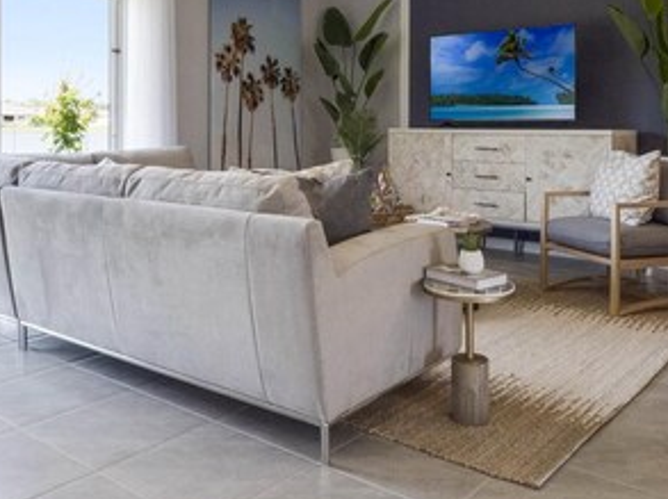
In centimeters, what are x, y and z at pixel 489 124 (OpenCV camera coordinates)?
(122, -101, 538)

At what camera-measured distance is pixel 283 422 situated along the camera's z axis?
8.16ft

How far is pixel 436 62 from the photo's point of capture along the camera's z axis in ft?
18.2

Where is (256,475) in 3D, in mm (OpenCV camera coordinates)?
(-229, 636, 2137)

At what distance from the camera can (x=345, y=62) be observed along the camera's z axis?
20.4 feet

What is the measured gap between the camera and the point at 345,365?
7.14 feet

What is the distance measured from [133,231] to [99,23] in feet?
9.57

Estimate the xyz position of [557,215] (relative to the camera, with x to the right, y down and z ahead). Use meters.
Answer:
(1.54, -0.26, 4.82)

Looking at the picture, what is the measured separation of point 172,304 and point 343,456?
28.9 inches

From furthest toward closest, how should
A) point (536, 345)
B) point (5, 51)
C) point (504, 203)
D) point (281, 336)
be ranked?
point (504, 203) > point (5, 51) > point (536, 345) > point (281, 336)

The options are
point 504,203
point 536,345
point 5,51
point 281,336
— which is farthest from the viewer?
point 504,203

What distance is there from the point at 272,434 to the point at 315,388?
0.37 metres

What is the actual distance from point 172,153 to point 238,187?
2.39 meters

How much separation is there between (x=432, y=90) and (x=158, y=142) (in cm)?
231

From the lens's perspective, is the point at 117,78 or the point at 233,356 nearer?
the point at 233,356

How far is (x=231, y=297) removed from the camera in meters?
2.18

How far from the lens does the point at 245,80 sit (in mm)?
5627

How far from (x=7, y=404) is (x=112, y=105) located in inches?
108

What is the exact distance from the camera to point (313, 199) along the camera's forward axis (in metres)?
2.27

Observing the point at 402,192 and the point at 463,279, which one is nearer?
the point at 463,279

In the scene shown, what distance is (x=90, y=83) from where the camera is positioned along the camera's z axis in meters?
4.66

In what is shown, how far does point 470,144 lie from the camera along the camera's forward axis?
5.16 m
